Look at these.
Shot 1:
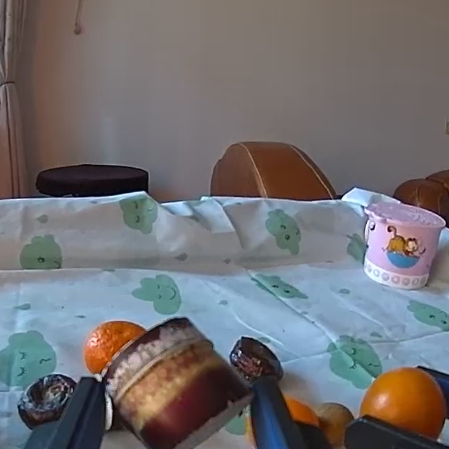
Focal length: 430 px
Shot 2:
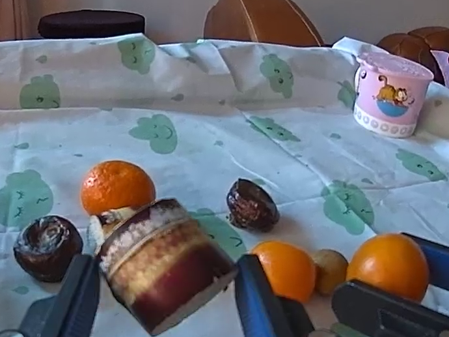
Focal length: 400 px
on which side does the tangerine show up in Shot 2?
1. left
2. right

1.

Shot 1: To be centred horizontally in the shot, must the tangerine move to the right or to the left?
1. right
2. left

2.

